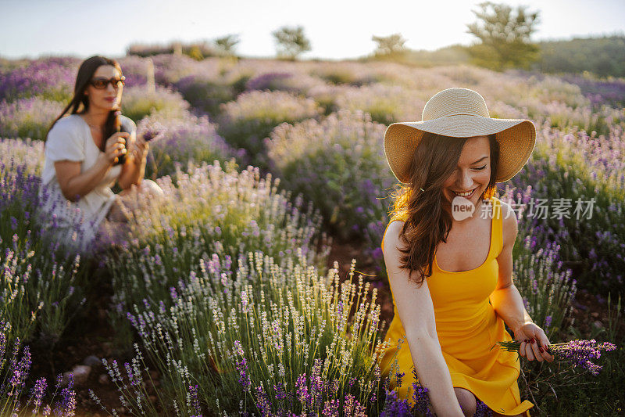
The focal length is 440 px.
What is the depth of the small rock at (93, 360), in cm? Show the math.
Opposite edges: (83, 361), (101, 361)
Actual span: about 11.2 cm
Span in pixels = 101 - 83 = 18 px
Distance = focal length * actual span / span in pixels = 440 * 11.2 / 18 = 273.8 cm
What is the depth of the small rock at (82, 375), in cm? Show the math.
Opposite edges: (81, 364), (81, 384)
Actual span: about 11.2 cm
Span in pixels = 384 - 364 = 20 px
Distance = focal length * actual span / span in pixels = 440 * 11.2 / 20 = 246.4 cm
